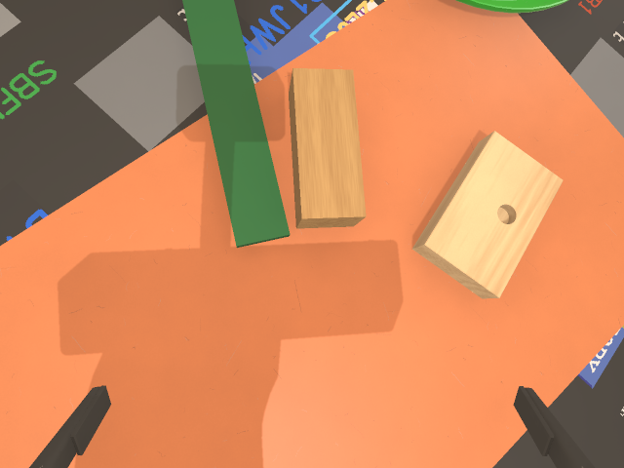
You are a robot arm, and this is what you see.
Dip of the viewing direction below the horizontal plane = 77 degrees
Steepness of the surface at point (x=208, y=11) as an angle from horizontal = 0 degrees
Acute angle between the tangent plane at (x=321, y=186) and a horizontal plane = 0 degrees
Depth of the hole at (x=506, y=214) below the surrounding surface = 0.7 cm
